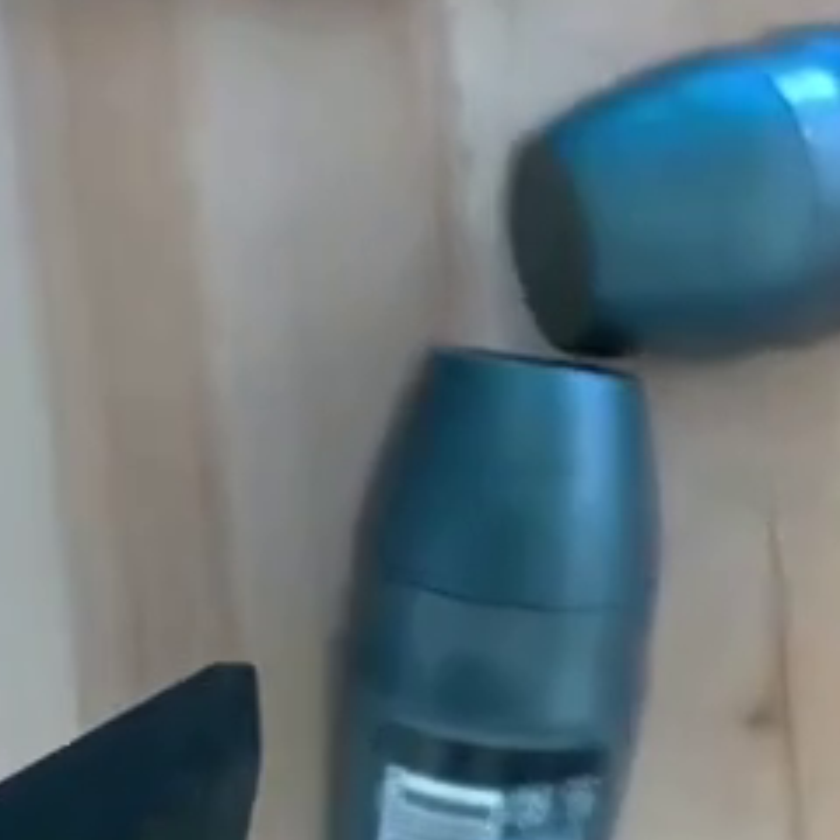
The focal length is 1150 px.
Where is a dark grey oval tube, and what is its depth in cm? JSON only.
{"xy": [505, 554], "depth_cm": 14.5}
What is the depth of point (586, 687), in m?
0.150
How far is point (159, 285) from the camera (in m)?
0.187
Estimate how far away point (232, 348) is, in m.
0.187
